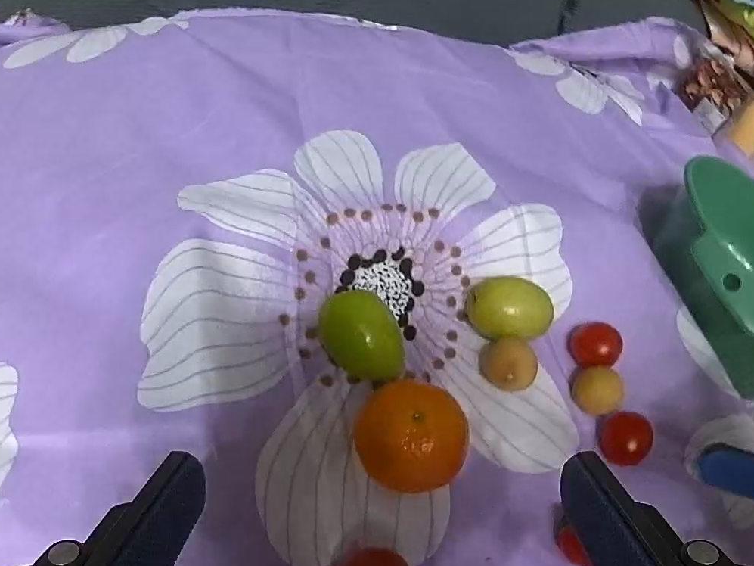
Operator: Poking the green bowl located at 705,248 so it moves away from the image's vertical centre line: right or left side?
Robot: left
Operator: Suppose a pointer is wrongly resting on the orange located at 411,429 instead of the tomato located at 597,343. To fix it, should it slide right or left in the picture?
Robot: right
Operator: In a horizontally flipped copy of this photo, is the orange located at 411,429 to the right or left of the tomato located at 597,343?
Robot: right
